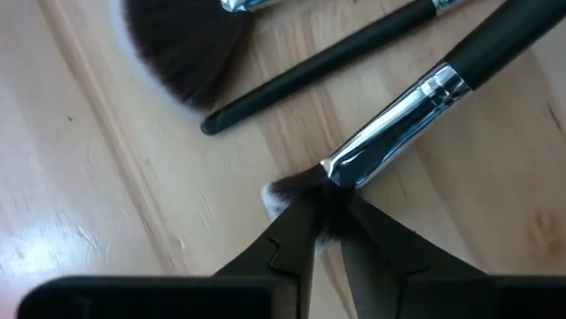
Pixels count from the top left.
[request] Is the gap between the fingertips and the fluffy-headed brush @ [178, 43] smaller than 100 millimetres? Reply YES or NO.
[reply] YES
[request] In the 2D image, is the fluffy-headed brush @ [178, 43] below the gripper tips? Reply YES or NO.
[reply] NO
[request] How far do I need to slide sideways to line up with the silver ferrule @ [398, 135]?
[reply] 1.6 centimetres to the right
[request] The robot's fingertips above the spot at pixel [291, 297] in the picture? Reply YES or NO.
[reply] YES
